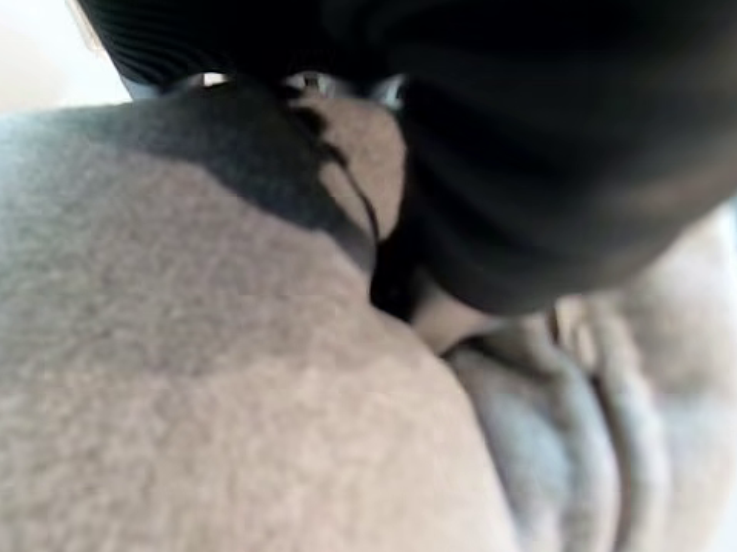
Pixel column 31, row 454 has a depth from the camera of 59 millimeters.
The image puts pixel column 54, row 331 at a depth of 68 millimeters.
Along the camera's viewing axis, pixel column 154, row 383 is 66 millimeters out.
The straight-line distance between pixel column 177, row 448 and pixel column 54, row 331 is 26 millimeters.
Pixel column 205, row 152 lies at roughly 90 millimeters from the camera.
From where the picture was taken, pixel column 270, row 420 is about 68 millimeters away.
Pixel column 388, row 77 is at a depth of 80 millimeters.
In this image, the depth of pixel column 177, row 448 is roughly 62 millimeters.
